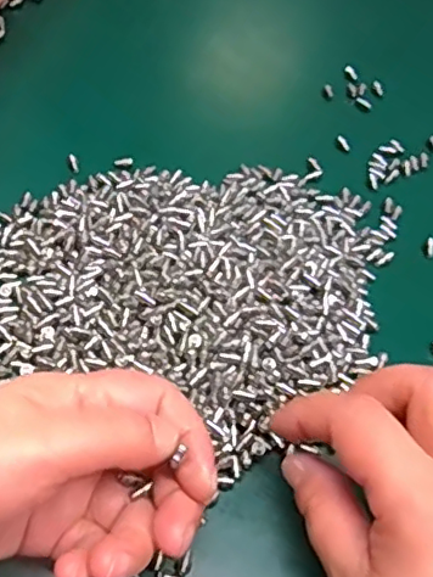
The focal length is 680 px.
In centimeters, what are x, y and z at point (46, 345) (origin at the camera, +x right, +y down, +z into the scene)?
(-7.7, 2.6, 30.2)

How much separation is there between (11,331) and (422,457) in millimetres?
183

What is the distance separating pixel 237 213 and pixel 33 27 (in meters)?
0.21

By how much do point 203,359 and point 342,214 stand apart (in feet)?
0.42

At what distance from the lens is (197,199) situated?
1.194ft

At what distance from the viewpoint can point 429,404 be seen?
239 mm

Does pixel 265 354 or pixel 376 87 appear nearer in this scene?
pixel 265 354

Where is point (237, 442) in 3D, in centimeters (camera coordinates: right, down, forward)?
(0.9, 6.7, 29.6)

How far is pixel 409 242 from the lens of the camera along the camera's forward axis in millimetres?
376

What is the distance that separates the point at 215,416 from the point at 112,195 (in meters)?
0.13

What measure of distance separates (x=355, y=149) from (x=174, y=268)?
0.15 meters

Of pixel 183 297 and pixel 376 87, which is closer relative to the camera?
pixel 183 297

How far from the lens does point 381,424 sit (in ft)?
0.76

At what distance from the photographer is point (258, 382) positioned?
0.30m

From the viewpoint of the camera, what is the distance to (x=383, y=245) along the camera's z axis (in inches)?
14.63

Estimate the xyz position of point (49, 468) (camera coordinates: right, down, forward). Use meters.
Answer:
(-0.052, 0.056, 0.205)

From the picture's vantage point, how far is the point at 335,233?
371mm

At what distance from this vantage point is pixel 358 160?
40.6cm

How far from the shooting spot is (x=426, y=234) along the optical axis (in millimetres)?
381
